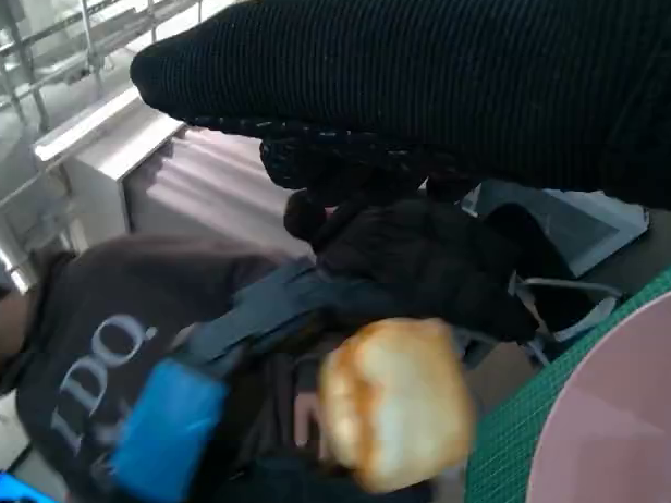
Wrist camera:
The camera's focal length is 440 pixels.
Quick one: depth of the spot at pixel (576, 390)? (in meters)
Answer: 0.238
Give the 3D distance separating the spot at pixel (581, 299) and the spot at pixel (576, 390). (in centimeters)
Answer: 144.5
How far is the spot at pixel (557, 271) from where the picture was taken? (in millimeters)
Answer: 1535
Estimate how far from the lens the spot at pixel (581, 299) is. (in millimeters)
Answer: 1496
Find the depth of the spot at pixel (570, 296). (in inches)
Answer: 59.4
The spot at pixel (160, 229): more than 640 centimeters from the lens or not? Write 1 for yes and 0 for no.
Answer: 0
